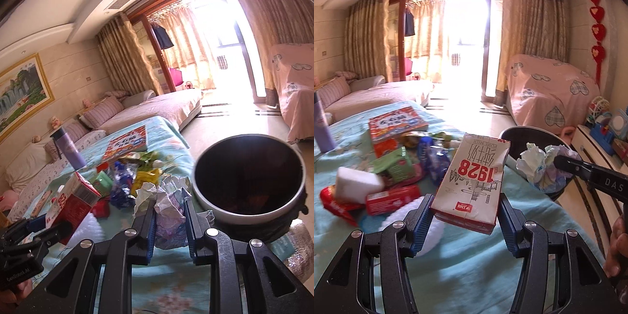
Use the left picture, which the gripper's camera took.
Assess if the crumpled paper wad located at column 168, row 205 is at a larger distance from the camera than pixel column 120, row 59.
No

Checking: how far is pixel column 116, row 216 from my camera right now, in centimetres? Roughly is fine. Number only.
27

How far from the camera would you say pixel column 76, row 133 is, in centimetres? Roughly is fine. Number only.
202

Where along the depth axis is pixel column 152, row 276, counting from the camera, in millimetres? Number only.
143

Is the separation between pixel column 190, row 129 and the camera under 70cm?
No

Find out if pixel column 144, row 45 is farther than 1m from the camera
Yes

